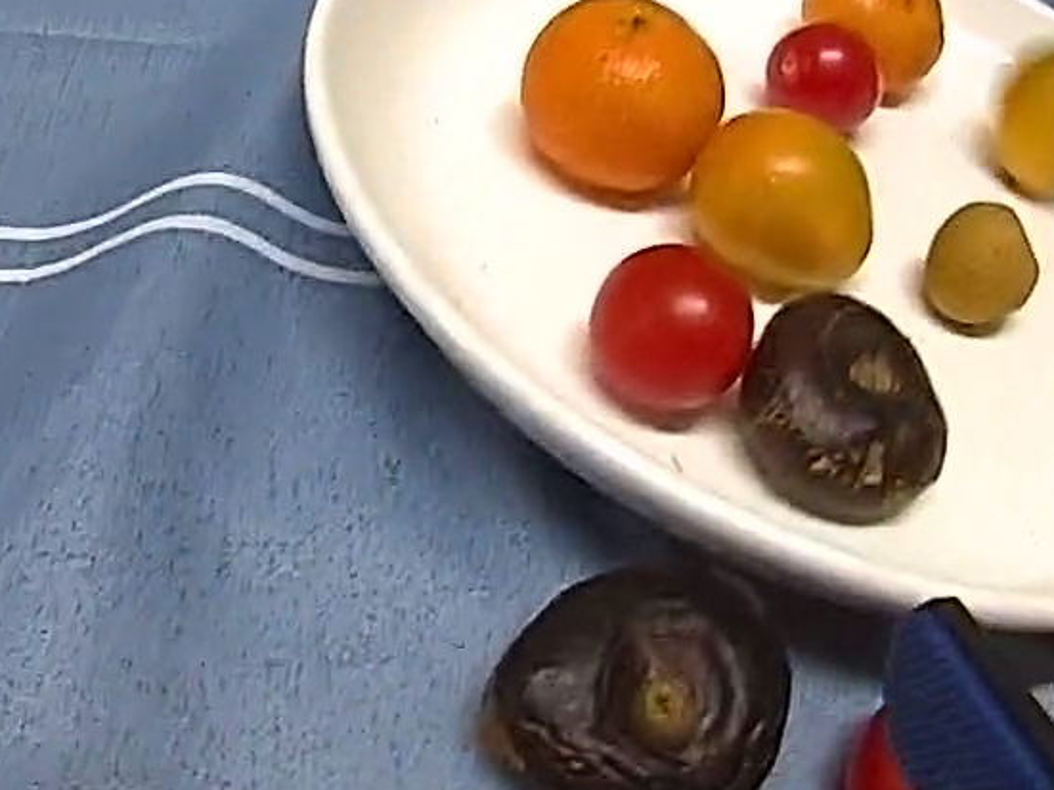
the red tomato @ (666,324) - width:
2.8 cm
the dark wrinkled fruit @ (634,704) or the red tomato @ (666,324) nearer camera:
the dark wrinkled fruit
